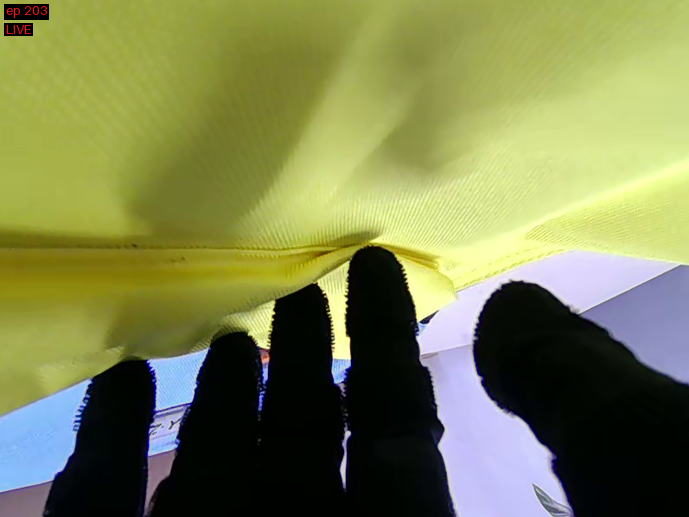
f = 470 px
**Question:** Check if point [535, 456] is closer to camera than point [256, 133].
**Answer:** No

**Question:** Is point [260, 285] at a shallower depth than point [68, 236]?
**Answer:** No

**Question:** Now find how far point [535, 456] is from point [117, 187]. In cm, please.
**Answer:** 88.7 centimetres

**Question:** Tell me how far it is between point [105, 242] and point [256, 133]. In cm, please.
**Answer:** 3.4 centimetres

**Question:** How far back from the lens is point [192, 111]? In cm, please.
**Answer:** 6.7 centimetres

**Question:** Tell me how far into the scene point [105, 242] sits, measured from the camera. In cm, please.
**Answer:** 8.2 centimetres

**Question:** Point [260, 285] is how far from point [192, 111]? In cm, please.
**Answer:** 4.4 centimetres

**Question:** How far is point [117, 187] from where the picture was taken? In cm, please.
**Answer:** 7.3 centimetres

